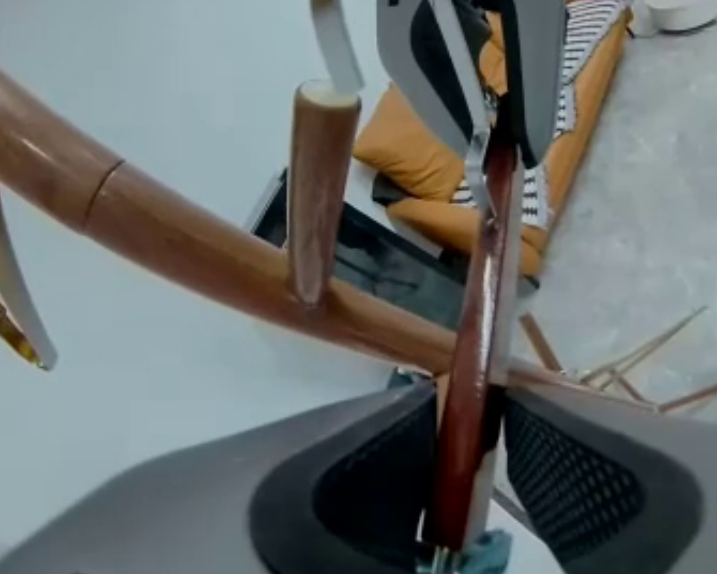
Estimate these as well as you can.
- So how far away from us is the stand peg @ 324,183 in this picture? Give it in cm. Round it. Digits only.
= 9
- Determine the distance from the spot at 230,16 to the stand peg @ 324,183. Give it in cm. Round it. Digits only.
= 147
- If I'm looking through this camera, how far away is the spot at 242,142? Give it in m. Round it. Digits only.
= 1.24
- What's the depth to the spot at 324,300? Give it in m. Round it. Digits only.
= 0.15
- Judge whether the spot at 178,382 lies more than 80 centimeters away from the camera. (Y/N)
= Y
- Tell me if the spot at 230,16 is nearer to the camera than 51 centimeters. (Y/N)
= N
